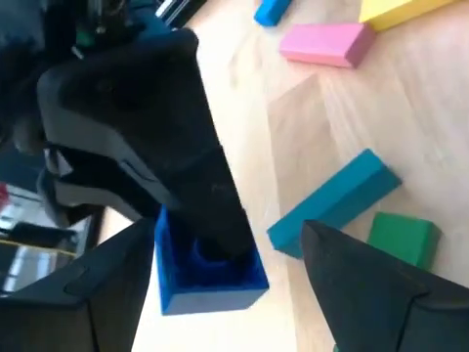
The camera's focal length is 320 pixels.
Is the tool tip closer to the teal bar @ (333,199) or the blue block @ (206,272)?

the blue block

